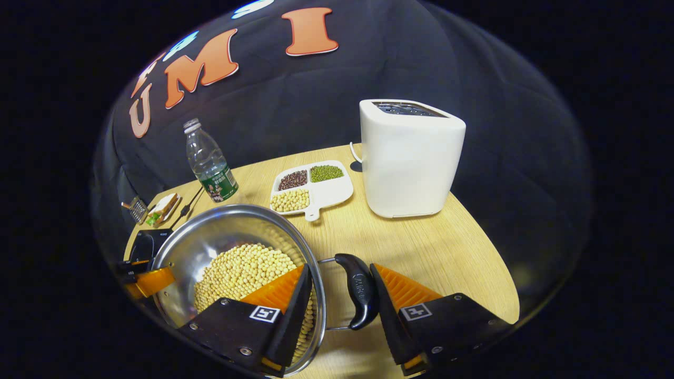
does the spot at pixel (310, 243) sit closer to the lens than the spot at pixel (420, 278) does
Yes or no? no
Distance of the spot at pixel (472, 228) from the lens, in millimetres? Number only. 183
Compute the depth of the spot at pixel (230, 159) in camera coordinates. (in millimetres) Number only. 514
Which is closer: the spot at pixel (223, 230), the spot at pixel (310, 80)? spot at pixel (223, 230)
